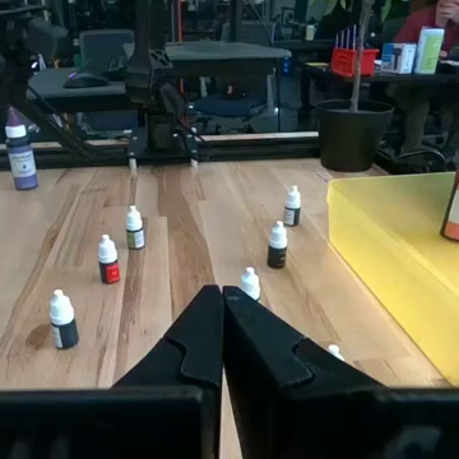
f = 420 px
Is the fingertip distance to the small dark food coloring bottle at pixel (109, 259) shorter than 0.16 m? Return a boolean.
false
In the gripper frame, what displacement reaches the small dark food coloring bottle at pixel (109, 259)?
0.080 m left, then 0.110 m down, then 0.267 m forward
